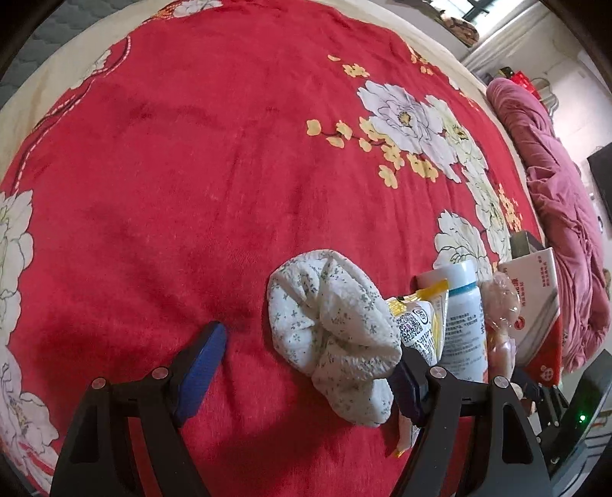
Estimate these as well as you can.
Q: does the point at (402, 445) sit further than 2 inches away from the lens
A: yes
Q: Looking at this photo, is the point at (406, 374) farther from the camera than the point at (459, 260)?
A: no
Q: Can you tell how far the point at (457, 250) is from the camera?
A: I'd estimate 7.5 inches.
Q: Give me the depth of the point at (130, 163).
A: Somewhere near 4.2 inches.
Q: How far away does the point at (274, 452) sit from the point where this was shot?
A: Approximately 3.7 inches.
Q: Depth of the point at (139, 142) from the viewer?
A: Approximately 4.4 inches.
